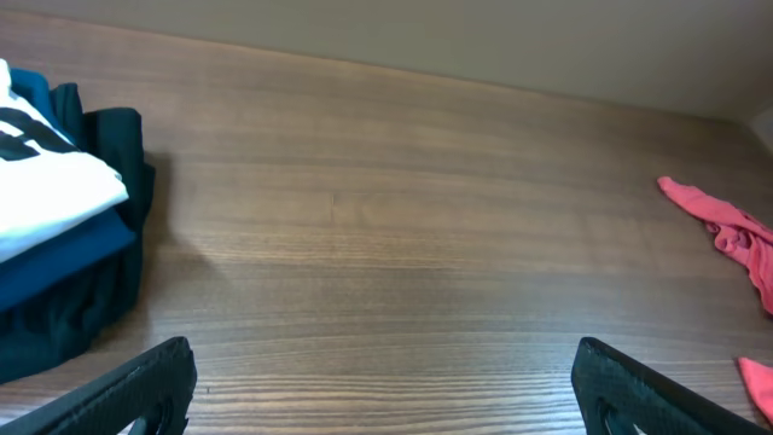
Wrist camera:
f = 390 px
I need the distance between the fingertips and the white cloth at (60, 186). In cm, please.
Answer: about 30.5cm
